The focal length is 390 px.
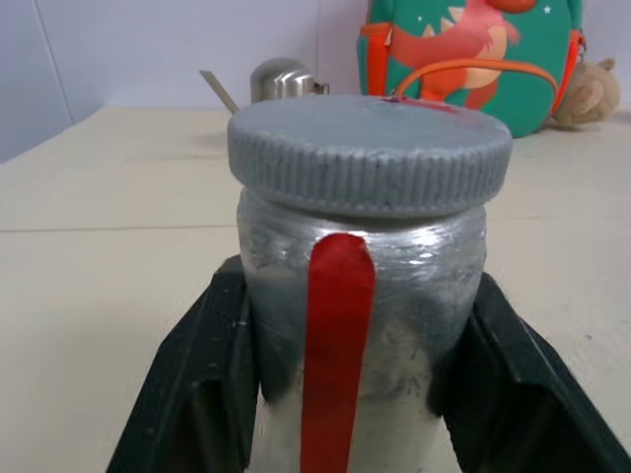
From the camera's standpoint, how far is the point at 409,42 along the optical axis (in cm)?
43.5

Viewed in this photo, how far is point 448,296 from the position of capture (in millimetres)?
61

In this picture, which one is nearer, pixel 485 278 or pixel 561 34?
pixel 485 278

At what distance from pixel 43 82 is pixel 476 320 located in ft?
2.698

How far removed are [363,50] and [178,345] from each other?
459 millimetres

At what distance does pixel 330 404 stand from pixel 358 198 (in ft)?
0.116

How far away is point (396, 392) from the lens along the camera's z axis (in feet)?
0.212

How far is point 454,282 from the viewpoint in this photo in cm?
6.1

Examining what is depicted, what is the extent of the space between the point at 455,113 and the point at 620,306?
0.636 feet

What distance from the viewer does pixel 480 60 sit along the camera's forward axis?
42.1 cm

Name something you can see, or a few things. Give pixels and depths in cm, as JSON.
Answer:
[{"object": "lid", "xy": [371, 148], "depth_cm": 5.3}]

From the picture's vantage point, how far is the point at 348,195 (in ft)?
0.177

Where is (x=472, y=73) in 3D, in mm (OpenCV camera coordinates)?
(173, -180, 424)

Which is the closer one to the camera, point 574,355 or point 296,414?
point 296,414

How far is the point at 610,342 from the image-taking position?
0.179 metres

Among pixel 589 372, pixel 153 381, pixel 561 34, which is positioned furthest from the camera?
pixel 561 34

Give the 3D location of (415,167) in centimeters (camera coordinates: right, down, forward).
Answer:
(1.4, -1.0, 5.3)

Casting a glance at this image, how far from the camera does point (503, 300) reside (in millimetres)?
70
